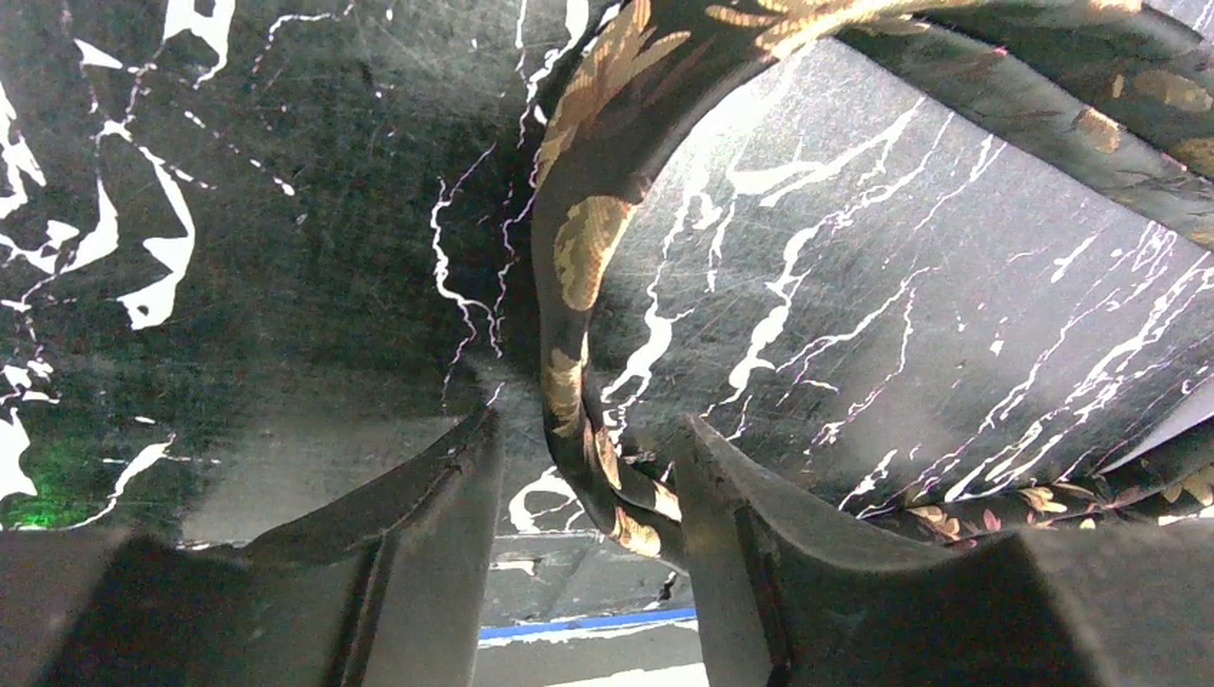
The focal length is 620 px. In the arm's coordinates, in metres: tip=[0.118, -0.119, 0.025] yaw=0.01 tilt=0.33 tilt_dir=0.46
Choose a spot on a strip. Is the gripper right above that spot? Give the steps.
Strip: at (587, 258)
Going straight down, the gripper lands at: (585, 423)
Gap right in the image: about -0.005 m
Gap up in the image: about 0.062 m
Image right, in the arm's axes = (cos(yaw), sin(yaw)) = (cos(0.01), sin(0.01)) = (1.000, 0.010)
Image up, in the arm's axes = (-sin(yaw), cos(yaw)) = (-0.010, 1.000)
Move = gap right * image right + gap up * image up = -0.005 * (1.000, 0.010) + 0.062 * (-0.010, 1.000) = (-0.006, 0.062) m
Target = tip + move = (0.118, -0.119) + (-0.006, 0.062) = (0.112, -0.057) m
Distance to move = sqrt((-0.006)^2 + 0.062^2) = 0.062 m
Lined up (within 0.02 m)? 0.062 >= 0.02, so no
